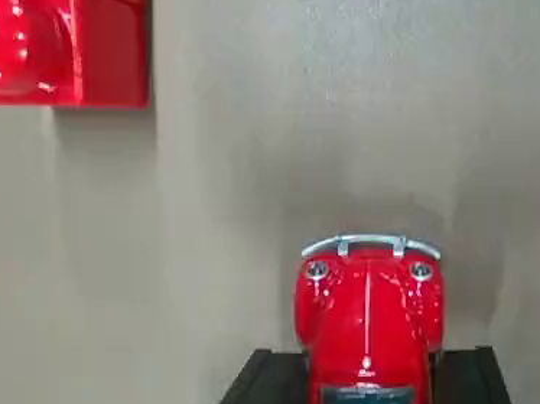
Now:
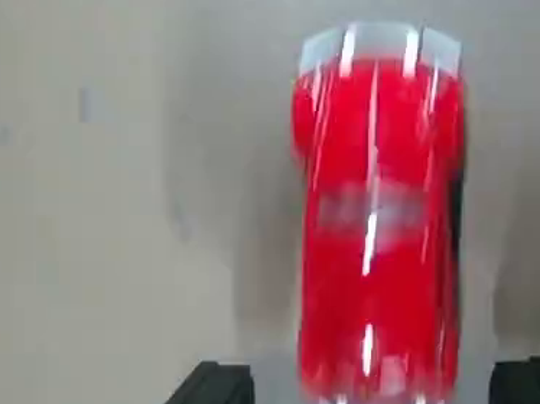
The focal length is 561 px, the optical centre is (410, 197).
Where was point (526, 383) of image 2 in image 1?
on the gripper
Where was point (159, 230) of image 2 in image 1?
out of view
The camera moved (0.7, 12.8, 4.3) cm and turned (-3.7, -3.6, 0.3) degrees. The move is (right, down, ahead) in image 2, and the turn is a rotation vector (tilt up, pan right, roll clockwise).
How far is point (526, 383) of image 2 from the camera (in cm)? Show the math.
Same point in image 1: it moves with the camera, so can't triangulate
Depth by eye ≈ 12.4 cm
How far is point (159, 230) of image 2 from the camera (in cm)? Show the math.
Same point in image 1: out of view, so can't triangulate
Depth by eye ≈ 17.1 cm
